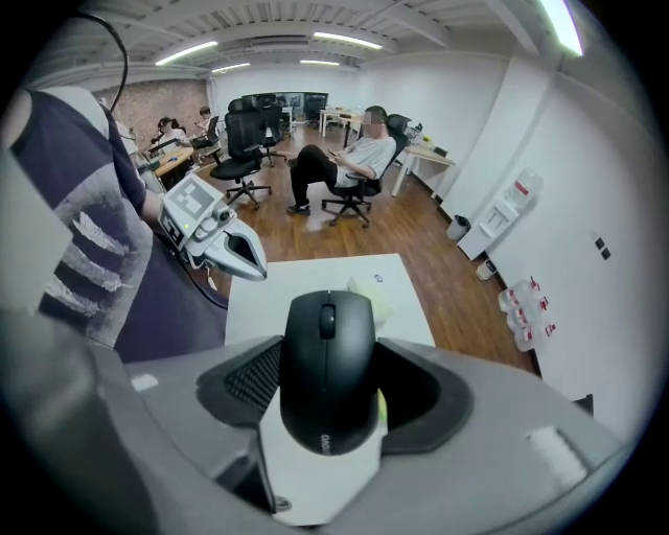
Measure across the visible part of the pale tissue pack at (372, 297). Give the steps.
True size ≈ 13.4 cm
Endpoints: (358, 278), (389, 318)
Size in pixels = sqrt((389 - 358)^2 + (318 - 278)^2) = 51 px
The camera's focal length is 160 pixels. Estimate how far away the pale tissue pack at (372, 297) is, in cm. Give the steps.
Depth = focal length * true size / size in pixels = 160 * 13.4 / 51 = 42.0 cm
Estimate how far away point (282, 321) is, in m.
0.42
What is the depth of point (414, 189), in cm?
268.2
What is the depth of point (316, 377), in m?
0.09
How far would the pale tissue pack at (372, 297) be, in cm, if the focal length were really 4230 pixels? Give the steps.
Depth = focal length * true size / size in pixels = 4230 * 13.4 / 51 = 1111.4 cm
